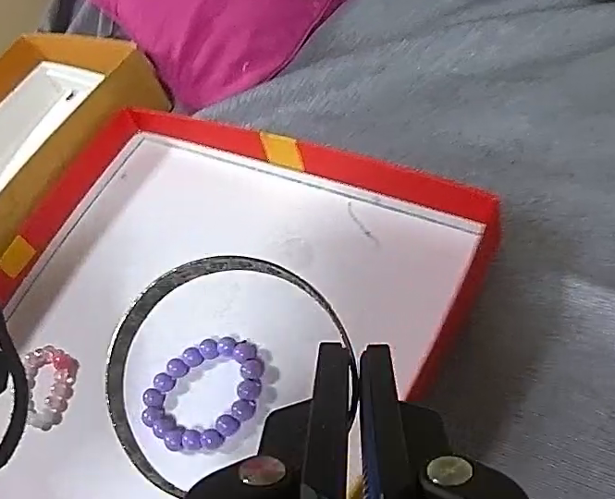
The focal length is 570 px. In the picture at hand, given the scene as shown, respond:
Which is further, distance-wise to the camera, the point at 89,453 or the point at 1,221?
the point at 1,221

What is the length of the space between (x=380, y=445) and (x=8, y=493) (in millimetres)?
267

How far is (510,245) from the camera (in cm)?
25.8

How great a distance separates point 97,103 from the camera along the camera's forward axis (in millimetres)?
360

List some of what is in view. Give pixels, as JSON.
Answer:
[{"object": "silver bangle", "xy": [143, 325]}]

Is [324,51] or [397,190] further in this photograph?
[324,51]

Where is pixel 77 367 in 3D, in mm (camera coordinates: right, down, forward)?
(-127, 66, 291)

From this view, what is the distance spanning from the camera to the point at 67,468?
0.842ft

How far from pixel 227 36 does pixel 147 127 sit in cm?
8.6

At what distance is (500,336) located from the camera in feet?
0.764

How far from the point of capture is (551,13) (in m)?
0.343

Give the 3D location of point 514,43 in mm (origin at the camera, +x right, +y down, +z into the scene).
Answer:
(136, -135, 339)

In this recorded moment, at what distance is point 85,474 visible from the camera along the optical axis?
0.252 metres

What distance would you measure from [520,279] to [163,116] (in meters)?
0.239

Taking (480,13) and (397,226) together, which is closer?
(397,226)

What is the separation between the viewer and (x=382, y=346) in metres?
0.127

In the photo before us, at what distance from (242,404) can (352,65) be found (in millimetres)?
227

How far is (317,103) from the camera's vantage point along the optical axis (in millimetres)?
355
